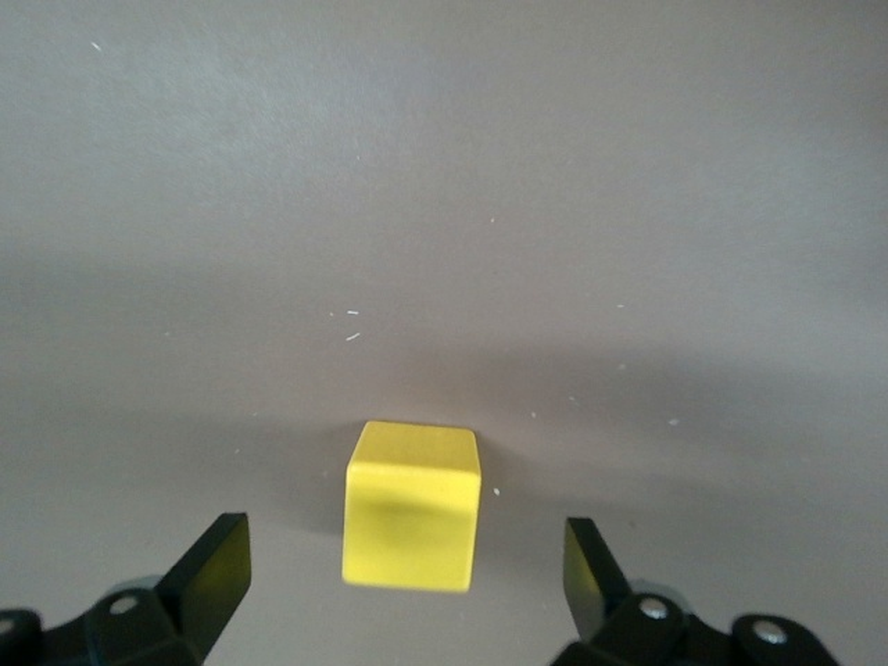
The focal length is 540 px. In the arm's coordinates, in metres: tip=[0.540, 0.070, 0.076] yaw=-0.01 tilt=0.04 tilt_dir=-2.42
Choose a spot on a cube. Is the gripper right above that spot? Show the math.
Cube: pixel (414, 475)
Spot straight below the gripper: (419, 484)
Error right in the picture ≈ -0.002 m
Error up in the picture ≈ 0.003 m
Picture right, in the arm's axes = (cos(yaw), sin(yaw)) = (cos(-0.01), sin(-0.01)) = (1.000, -0.010)
Picture up, in the arm's axes = (-sin(yaw), cos(yaw)) = (0.010, 1.000)
Move = error right * picture right + error up * picture up = -0.002 * (1.000, -0.010) + 0.003 * (0.010, 1.000) = (-0.002, 0.003) m
New position = tip + move = (0.540, 0.070) + (-0.002, 0.003) = (0.538, 0.073) m
Distance to move = sqrt((-0.002)^2 + 0.003^2) = 0.004 m
Lined up (within 0.02 m)? 0.004 < 0.02, so yes
